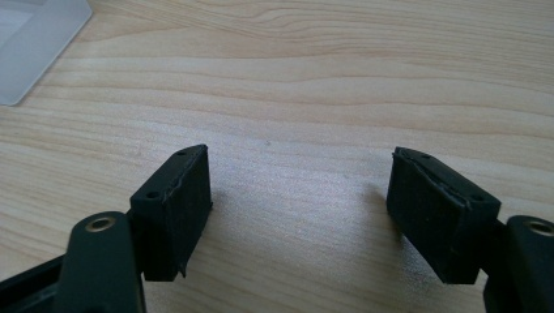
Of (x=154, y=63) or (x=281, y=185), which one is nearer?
(x=281, y=185)

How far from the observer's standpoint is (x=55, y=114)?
0.125 meters

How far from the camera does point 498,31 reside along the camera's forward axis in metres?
0.154

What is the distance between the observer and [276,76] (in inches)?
5.37

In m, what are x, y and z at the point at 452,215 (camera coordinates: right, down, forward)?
(0.040, 0.014, 0.064)

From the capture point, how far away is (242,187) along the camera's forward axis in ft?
0.358

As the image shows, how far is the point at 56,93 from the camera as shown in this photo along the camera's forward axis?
130mm

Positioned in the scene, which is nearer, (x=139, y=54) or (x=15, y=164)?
(x=15, y=164)

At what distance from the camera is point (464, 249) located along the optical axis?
6.4cm

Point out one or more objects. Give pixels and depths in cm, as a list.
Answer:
- box (33, 44): 13.3 cm

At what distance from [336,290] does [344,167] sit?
0.045m

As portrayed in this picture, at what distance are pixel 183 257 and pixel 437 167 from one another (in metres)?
0.070

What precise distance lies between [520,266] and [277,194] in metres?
0.072

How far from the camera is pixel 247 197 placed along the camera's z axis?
0.107 m

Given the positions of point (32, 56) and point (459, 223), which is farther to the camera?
point (32, 56)

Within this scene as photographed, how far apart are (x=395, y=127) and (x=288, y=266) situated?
0.244ft

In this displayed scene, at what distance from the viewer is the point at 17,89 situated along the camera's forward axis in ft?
0.419

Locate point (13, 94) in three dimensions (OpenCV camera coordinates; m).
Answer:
(-0.118, -0.028, 0.126)
